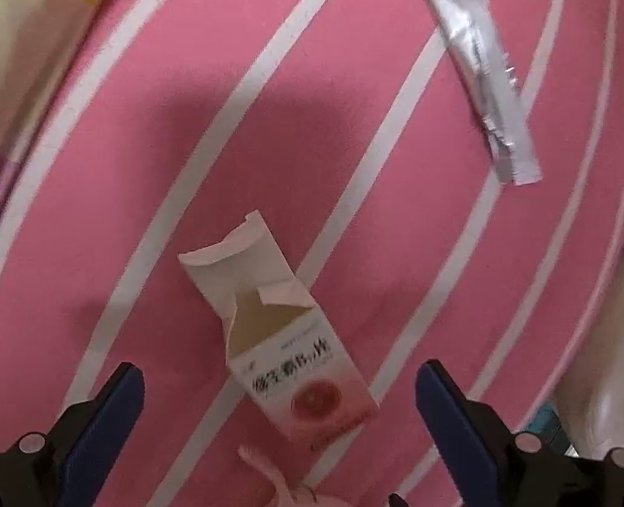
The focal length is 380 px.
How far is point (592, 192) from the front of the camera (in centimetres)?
21.0

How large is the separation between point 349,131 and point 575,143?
0.168 metres

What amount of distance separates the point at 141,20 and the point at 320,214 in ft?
0.409

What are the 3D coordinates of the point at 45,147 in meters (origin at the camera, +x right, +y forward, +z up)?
(-0.116, 0.130, 0.048)

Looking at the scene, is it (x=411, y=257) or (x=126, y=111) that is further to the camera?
(x=411, y=257)

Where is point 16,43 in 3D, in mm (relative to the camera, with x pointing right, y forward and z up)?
(-100, 84, 75)

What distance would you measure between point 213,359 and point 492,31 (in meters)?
0.225

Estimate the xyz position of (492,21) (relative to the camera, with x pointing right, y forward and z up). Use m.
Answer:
(0.105, 0.165, 0.131)

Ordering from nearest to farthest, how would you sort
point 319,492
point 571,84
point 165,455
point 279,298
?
point 279,298 < point 165,455 < point 319,492 < point 571,84

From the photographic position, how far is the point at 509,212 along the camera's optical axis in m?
0.189

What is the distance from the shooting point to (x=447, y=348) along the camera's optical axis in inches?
7.34

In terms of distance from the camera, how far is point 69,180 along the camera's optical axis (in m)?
0.135

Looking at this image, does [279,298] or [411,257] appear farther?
[411,257]

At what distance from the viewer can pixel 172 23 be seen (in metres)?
0.140

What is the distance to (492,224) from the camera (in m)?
0.186

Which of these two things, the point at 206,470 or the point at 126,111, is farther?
the point at 206,470

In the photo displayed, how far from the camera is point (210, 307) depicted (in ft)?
0.512

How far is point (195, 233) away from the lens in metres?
0.152

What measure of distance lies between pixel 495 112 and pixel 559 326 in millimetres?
147

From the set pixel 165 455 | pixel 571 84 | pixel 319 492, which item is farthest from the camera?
pixel 571 84

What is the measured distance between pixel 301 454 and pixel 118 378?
0.114m

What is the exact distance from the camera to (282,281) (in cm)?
14.4
